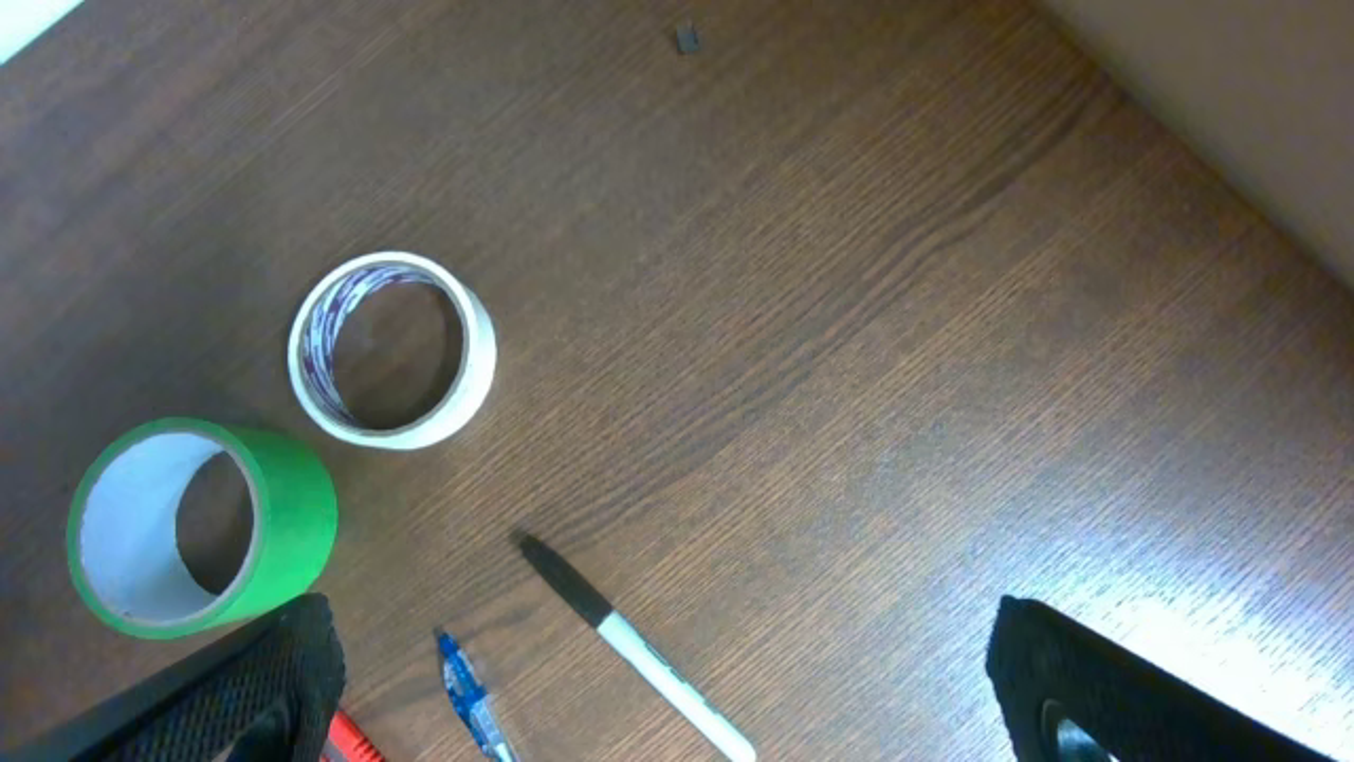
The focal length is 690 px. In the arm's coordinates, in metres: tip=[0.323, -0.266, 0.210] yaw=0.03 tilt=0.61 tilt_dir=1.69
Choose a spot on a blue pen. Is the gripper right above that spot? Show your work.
Blue pen: at (468, 695)
Going straight down, the gripper lands at: (705, 541)
Offset right in the image ≈ -0.104 m
Offset up in the image ≈ -0.067 m
Image right, in the arm's axes = (cos(yaw), sin(yaw)) = (cos(0.03), sin(0.03)) = (1.000, 0.030)
Image up, in the arm's axes = (-sin(yaw), cos(yaw)) = (-0.030, 1.000)
Move = offset right × image right + offset up × image up = -0.104 × (1.000, 0.030) + (-0.067) × (-0.030, 1.000) = (-0.102, -0.070) m
Target = tip + move = (0.323, -0.266) + (-0.102, -0.070) = (0.221, -0.336) m
Distance to move = √((-0.102)² + (-0.070)²) = 0.124 m
Lined up (within 0.02 m)? 0.124 ≥ 0.02, so no
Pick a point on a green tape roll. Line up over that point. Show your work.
Green tape roll: at (138, 589)
Going straight down, the gripper lands at: (705, 541)
Offset right in the image ≈ -0.243 m
Offset up in the image ≈ -0.021 m
Image right, in the arm's axes = (cos(yaw), sin(yaw)) = (cos(0.03), sin(0.03)) = (1.000, 0.030)
Image up, in the arm's axes = (-sin(yaw), cos(yaw)) = (-0.030, 1.000)
Move = offset right × image right + offset up × image up = -0.243 × (1.000, 0.030) + (-0.021) × (-0.030, 1.000) = (-0.242, -0.028) m
Target = tip + move = (0.323, -0.266) + (-0.242, -0.028) = (0.081, -0.294) m
Distance to move = √((-0.242)² + (-0.028)²) = 0.244 m
Lined up to begin with (within 0.02 m)? 0.244 ≥ 0.02, so no
